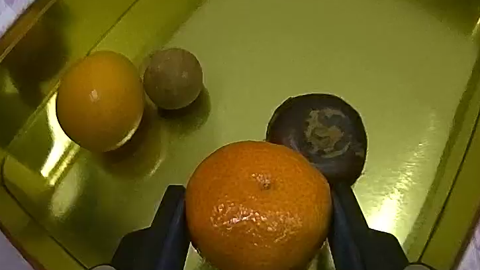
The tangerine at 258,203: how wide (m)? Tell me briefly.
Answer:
0.040 metres or so.
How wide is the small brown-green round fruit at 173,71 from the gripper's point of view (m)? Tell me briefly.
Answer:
0.024 metres wide.
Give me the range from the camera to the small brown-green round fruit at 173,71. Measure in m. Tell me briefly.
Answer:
Roughly 0.158 metres.
